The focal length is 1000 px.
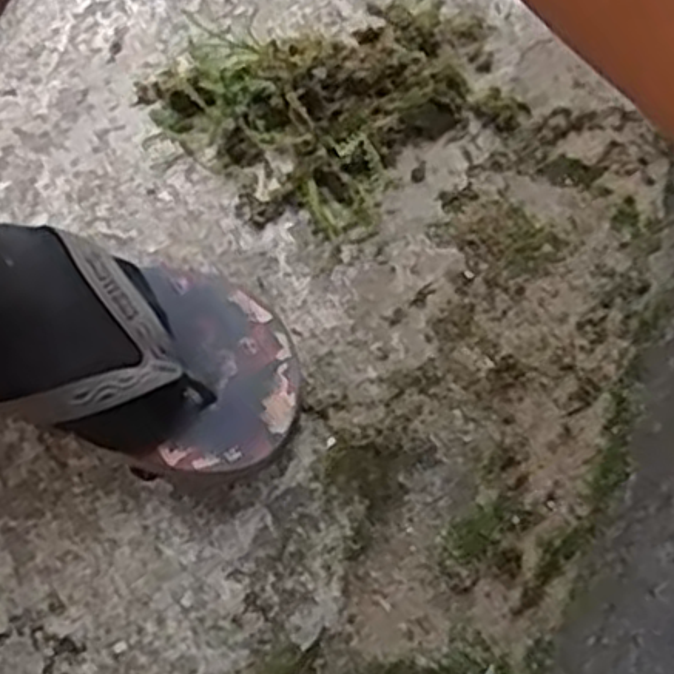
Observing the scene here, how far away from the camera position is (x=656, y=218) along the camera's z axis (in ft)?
1.842

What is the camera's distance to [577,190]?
0.571 m

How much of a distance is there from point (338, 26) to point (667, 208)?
23.3 cm

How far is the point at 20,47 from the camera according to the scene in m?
0.628

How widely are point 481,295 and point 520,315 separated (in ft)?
0.077

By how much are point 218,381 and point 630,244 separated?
0.778 ft

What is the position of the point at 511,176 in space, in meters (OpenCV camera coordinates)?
(0.102, -0.094, 0.584)

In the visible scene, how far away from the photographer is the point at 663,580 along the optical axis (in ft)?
1.305

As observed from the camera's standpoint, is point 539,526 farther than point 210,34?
No

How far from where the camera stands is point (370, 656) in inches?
18.06

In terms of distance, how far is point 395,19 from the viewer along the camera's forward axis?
0.625m

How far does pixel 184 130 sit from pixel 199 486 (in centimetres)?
22.4

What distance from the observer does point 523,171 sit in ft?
1.920

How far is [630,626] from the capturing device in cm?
40.4

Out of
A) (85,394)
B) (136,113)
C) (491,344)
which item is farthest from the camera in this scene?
(136,113)

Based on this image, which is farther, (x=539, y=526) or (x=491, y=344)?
(x=491, y=344)

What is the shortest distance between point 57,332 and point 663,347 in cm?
29.2

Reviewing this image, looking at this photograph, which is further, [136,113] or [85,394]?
[136,113]

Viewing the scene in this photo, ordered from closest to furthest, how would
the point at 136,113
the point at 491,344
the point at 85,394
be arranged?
the point at 85,394, the point at 491,344, the point at 136,113

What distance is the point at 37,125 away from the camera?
60.1cm

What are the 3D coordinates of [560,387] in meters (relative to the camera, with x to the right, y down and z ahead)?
(0.115, 0.026, 0.516)

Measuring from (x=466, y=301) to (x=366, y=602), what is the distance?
0.173 m

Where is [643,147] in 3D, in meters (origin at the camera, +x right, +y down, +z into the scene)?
(0.177, -0.110, 0.580)
